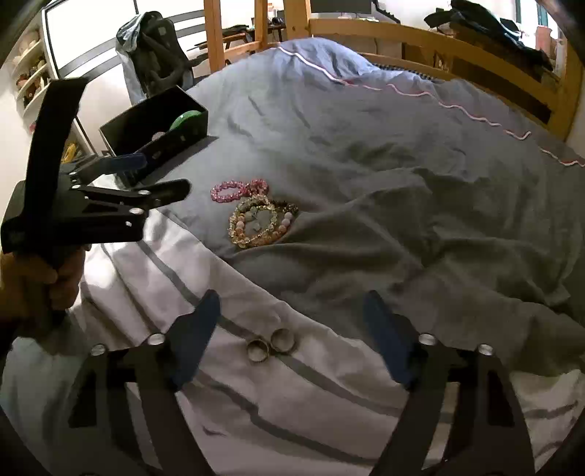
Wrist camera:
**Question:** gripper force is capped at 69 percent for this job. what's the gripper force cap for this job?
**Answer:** the gripper force is capped at 69 percent.

**Question:** Tell me how far into the scene the spot at 323,134 sits, measured from the camera. In cm, please. Digits only.
**Answer:** 31.1

**Question:** the spot at 278,268 further than 27 centimeters from cam
**Answer:** No.

**Question:** Which is the closer of the two, the striped sheet at pixel 227,402 or the spot at 282,87?
**Answer:** striped sheet at pixel 227,402

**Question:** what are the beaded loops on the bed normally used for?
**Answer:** they look like bracelets, which are normally worn around the wrist as jewelry.

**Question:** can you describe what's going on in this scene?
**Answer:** a bed with grey and striped bedding has some beaded bracelets and a pair of small round items lying on it, with an open black box near the back. a hand on the left is holding a black gripper device, and another pair of black gripper jaws reaches in from the bottom. there's a wooden bed frame at the far end.

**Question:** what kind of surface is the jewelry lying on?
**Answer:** it's lying on a bed with rumpled grey and striped bedding.

**Question:** How long would a straight line from the spot at 249,269 to the striped sheet at pixel 227,402 be? In cm, please. Digits only.
**Answer:** 12.0

